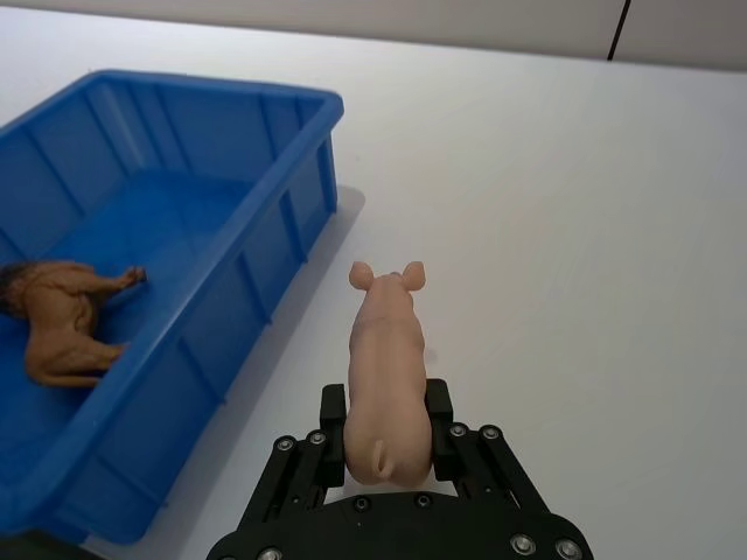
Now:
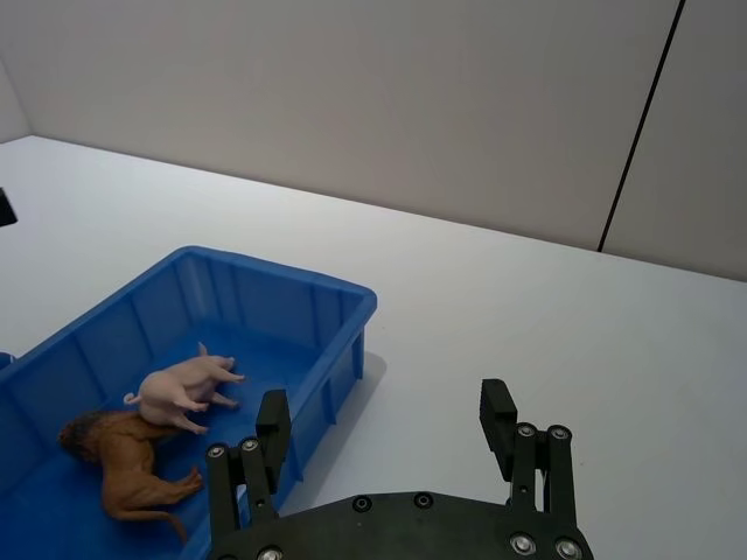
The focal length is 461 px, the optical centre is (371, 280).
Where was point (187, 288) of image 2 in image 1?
[111, 128]
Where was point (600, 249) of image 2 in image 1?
[610, 57]
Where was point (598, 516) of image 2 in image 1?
[624, 328]
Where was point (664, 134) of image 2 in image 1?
out of view
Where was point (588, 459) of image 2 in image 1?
[609, 271]
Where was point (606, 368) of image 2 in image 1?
[624, 178]
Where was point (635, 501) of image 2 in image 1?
[666, 309]
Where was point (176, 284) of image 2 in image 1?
[96, 123]
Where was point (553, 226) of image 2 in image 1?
[554, 37]
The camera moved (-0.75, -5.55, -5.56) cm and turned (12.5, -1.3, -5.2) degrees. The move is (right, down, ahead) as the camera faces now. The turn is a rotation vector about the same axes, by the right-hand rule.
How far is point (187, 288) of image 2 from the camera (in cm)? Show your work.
Match in image 1: (111, 128)
Lens distortion: small
With the camera's turn undone = (111, 128) rotated by (-12.5, 1.3, 5.2) degrees = (147, 214)
Shift in y = 214 - 288 = -74 px
Pixels from centre = 214 - 280 = -66 px
Depth = (focal length * move down - pixels from centre * move ahead) / shift = (461 * (-5.55) - (-66) * (-5.56)) / (-74) = (-2558.55 - 366.96) / (-74) = -2925.51 / (-74) = 39.5 cm
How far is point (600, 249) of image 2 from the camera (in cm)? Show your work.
Match in image 1: (610, 57)
Lens distortion: small
With the camera's turn undone = (610, 57) rotated by (-12.5, 1.3, 5.2) degrees = (620, 190)
Shift in y = 190 - 249 = -59 px
Pixels from centre = 190 - 280 = -90 px
Depth = (focal length * move down - pixels from centre * move ahead) / shift = (461 * (-5.55) - (-90) * (-5.56)) / (-59) = (-2558.55 - 500.4) / (-59) = -3058.95 / (-59) = 51.8 cm
